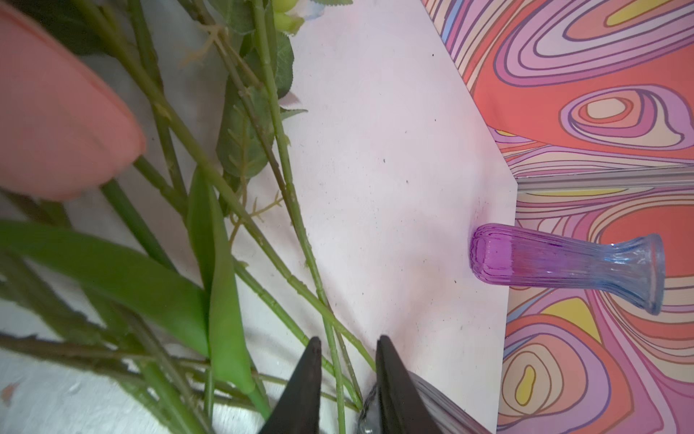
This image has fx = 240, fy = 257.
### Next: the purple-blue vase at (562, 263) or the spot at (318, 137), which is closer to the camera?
the spot at (318, 137)

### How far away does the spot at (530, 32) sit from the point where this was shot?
365 millimetres

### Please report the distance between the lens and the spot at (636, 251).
314 millimetres

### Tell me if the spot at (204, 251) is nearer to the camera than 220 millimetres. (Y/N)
Y

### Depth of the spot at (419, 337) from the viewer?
327 millimetres

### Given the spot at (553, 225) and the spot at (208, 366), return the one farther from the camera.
the spot at (553, 225)

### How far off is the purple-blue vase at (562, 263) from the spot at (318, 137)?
400 millimetres

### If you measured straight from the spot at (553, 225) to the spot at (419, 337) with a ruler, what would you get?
611 millimetres

